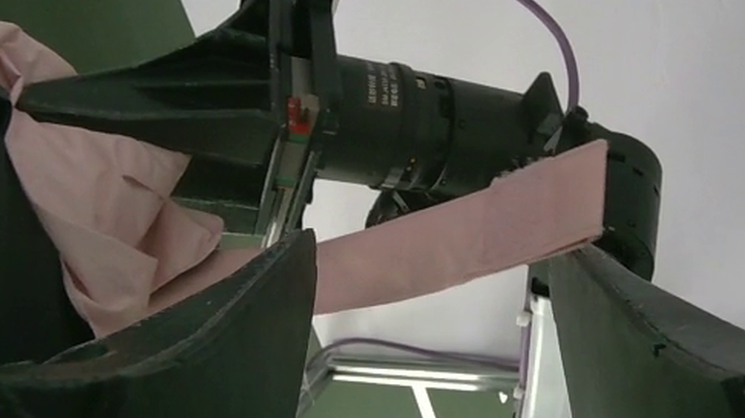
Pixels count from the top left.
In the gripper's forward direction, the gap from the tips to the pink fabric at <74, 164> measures 0.04m.
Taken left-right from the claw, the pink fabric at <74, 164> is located 0.12m to the left.
